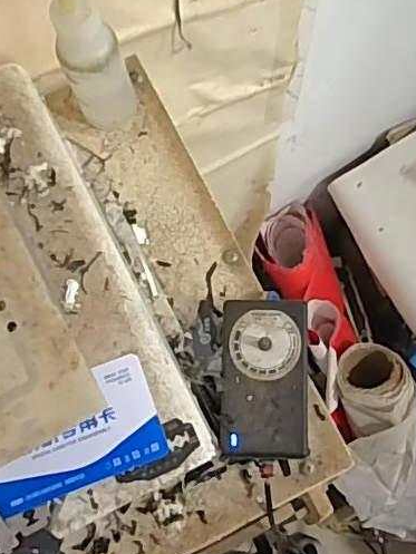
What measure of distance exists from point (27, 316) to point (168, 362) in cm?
7.7

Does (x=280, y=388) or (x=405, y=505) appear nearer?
(x=280, y=388)

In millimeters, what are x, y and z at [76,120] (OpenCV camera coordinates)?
(-85, -99, 428)

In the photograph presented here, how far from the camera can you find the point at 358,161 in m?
0.923

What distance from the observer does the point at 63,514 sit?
28.2 cm

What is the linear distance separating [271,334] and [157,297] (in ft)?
0.266

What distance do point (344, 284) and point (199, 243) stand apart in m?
0.659

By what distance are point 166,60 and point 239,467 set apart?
360mm

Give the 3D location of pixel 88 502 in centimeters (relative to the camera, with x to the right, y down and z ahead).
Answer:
(-5.6, 10.7, 28.5)

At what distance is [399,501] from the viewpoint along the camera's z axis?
93.4cm

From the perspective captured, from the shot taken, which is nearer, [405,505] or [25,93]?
[25,93]

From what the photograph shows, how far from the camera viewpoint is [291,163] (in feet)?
2.797

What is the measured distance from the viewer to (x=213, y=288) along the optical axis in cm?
38.9

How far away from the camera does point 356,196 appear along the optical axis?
90.6 centimetres

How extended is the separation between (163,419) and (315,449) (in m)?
0.113

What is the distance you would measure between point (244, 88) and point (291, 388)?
394mm

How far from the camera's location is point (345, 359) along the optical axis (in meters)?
0.913

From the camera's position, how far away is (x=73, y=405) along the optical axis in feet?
0.805

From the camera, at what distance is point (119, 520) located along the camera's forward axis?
0.354 m

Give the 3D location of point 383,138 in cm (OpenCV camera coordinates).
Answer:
(25.1, -19.1, 89.4)
